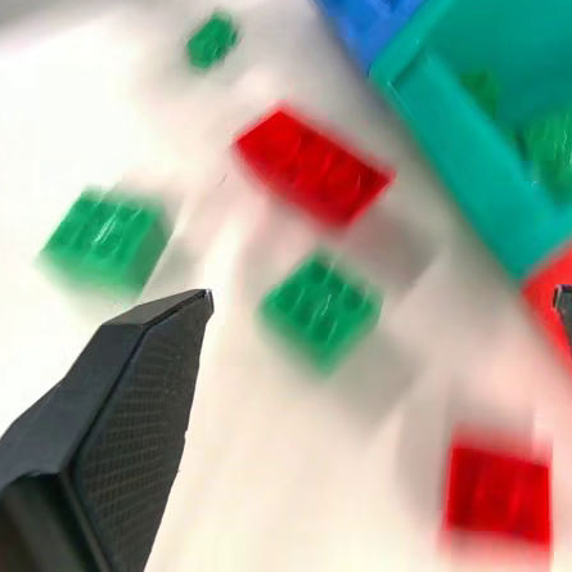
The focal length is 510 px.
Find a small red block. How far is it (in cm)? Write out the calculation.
Position in the image: (498, 495)
Edges: (447, 484), (550, 505)
Size in the image = sqrt((550 - 447)**2 + (505 - 484)**2) = 105 px
True size ~ 3.3 cm
Distance = focal length * true size / size in the image = 510 * 3.3 / 105 = 16.0 cm
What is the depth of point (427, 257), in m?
0.22
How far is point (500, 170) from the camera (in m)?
0.19
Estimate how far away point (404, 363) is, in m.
0.19
